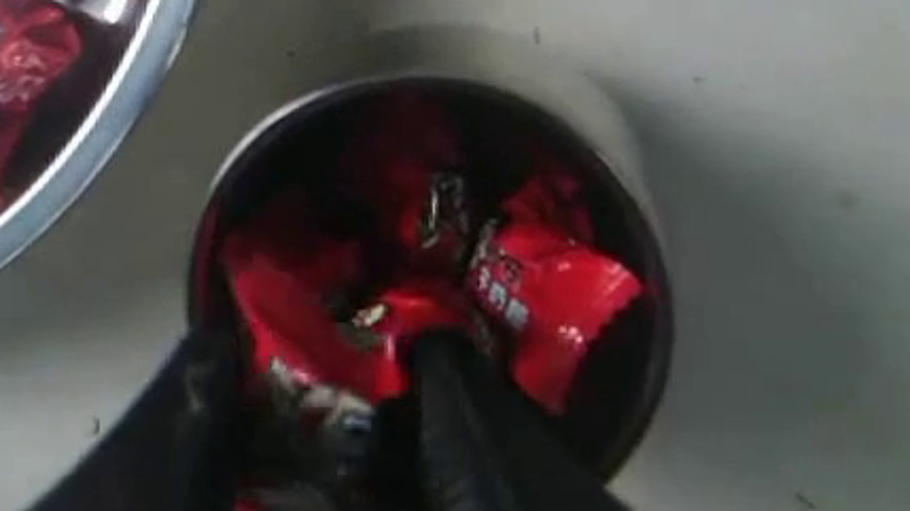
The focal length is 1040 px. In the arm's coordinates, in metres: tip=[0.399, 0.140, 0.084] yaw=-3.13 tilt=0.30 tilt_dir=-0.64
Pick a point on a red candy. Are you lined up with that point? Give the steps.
Red candy: pixel (315, 497)
Spot straight below the gripper: (329, 403)
Error right in the image ≈ 0.003 m
Error up in the image ≈ -0.003 m
Image right, in the arm's axes = (cos(yaw), sin(yaw)) = (cos(-3.13), sin(-3.13)) = (-1.000, -0.012)
Image up, in the arm's axes = (-sin(yaw), cos(yaw)) = (0.012, -1.000)
Move = error right × image right + error up × image up = 0.003 × (-1.000, -0.012) + (-0.003) × (0.012, -1.000) = (-0.003, 0.003) m
Goal = tip + move = (0.399, 0.140) + (-0.003, 0.003) = (0.396, 0.143) m
Distance to move = √((-0.003)² + 0.003²) = 0.004 m
Lined up (within 0.02 m)? 0.004 < 0.02, so yes
